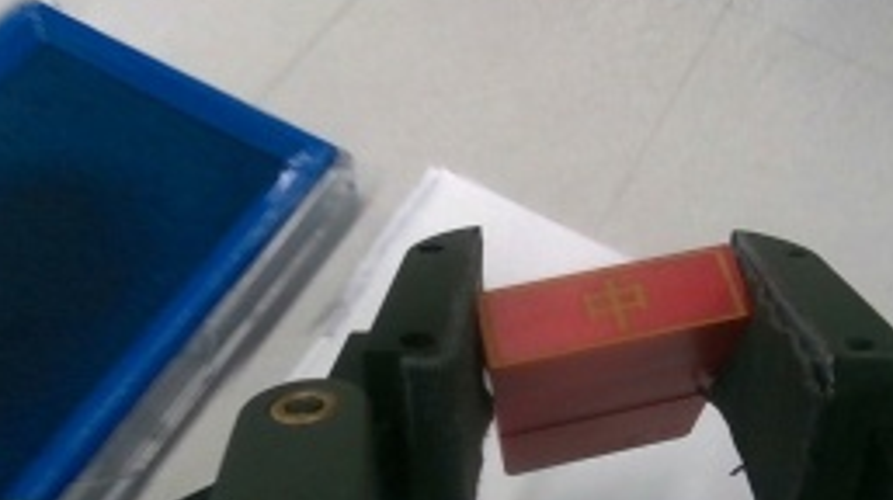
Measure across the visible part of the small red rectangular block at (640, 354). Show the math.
True span ≈ 2.9 cm
Edges: (493, 384), (738, 335)
Span in the image = sqrt((738 - 493)^2 + (384 - 335)^2) = 250 px
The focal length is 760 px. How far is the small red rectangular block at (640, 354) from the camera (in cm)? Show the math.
Depth = focal length * true span / span in the image = 760 * 2.9 / 250 = 8.8 cm
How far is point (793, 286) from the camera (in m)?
0.081
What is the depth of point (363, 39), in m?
0.201
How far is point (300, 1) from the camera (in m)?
0.204
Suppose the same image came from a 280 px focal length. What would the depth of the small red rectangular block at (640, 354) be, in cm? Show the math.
Depth = focal length * true span / span in the image = 280 * 2.9 / 250 = 3.2 cm
